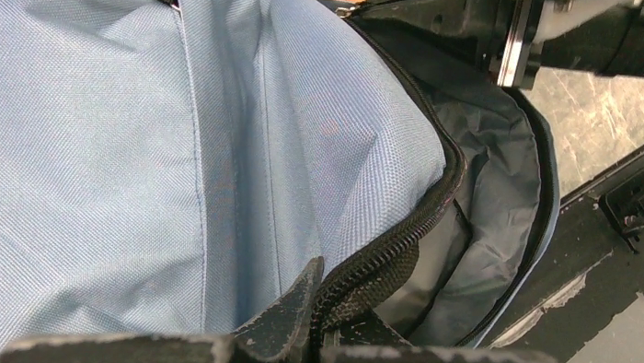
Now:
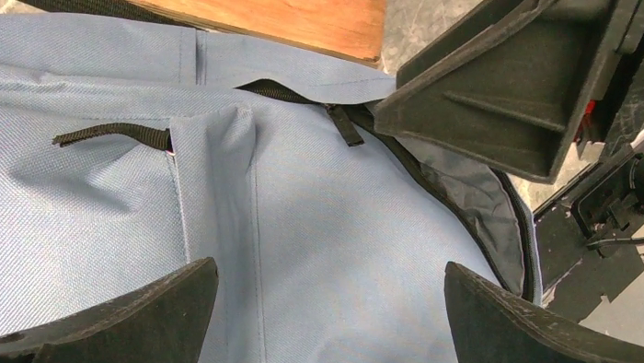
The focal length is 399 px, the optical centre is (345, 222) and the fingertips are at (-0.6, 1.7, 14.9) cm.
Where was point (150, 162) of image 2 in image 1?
[157, 17]
